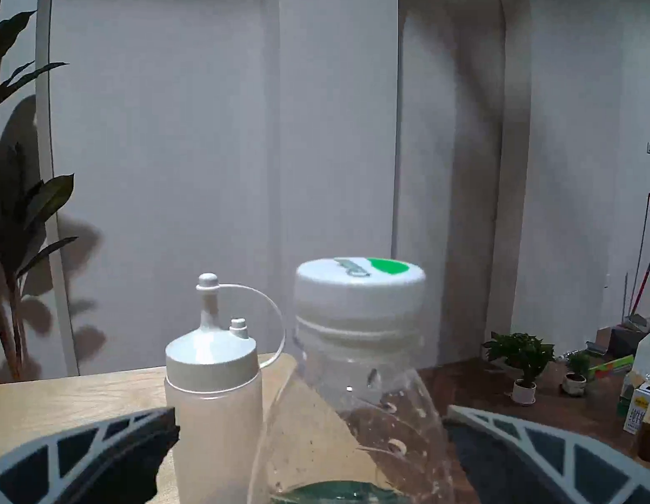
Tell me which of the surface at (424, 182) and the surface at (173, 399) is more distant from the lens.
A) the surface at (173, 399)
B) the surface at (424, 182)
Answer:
B) the surface at (424, 182)
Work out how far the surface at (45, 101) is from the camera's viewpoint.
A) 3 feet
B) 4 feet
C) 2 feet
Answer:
B) 4 feet
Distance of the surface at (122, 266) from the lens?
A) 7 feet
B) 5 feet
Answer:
B) 5 feet
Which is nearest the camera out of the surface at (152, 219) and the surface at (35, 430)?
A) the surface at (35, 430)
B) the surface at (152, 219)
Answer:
A) the surface at (35, 430)
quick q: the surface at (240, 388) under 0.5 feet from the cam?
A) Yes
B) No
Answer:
B) No
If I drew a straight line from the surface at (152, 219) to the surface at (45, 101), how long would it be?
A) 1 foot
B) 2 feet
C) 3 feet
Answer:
B) 2 feet
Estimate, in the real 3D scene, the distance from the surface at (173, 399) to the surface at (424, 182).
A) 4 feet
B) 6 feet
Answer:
B) 6 feet
